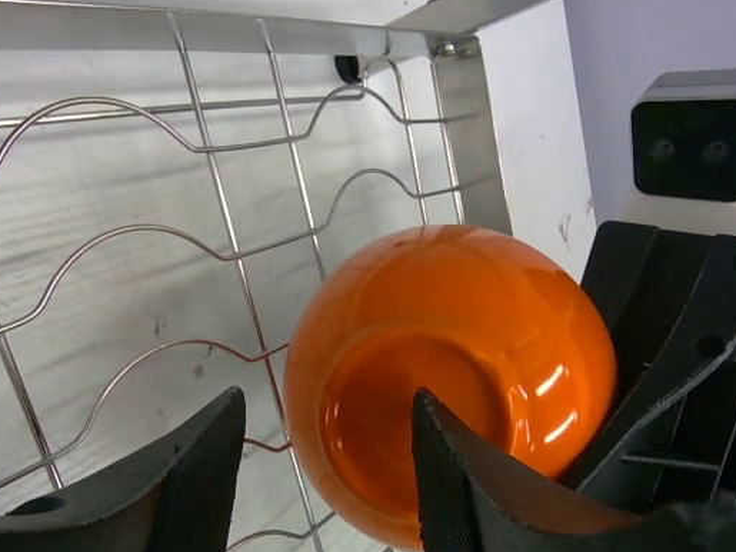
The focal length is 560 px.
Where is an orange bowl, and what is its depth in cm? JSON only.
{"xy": [456, 312], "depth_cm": 15.2}
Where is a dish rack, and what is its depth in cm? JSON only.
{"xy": [136, 163], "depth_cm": 22.2}
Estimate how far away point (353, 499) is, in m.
0.160
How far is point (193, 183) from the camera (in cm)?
24.1
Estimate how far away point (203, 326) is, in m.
0.245
